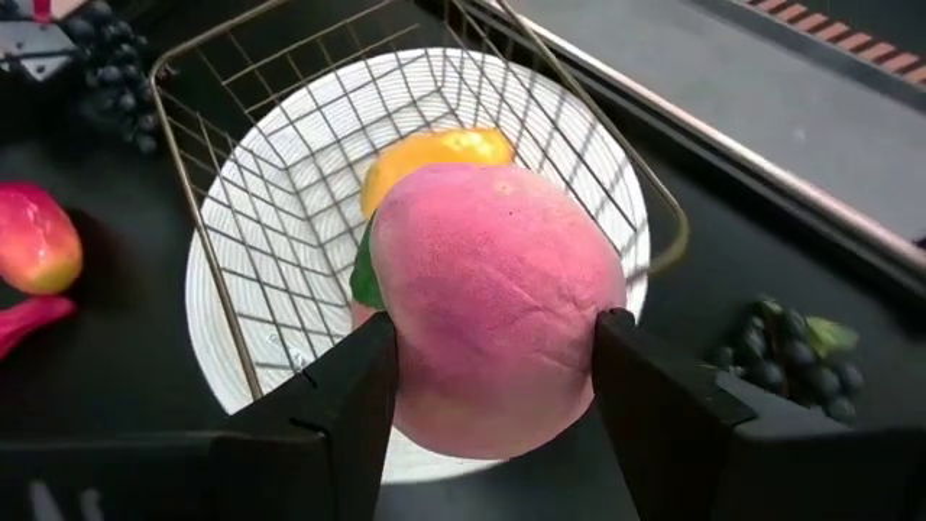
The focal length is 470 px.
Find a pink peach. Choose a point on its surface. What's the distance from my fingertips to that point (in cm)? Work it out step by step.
Where the fingertips would meet: at (506, 339), depth ≈ 10.9 cm
Pink peach: at (492, 310), depth ≈ 9.8 cm
Forward = object depth - fingertip depth = 9.8 - 10.9 = -1.1 cm
Right of the fingertips ≈ -0.4 cm
Down from the fingertips ≈ -0.8 cm
Total distance = √(forward² + right² + down²) = √((-1.1)² + (-0.4)² + (-0.8)²) = 1.4 cm
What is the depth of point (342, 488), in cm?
6.7
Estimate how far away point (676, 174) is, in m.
0.370
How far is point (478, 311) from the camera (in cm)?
9.8
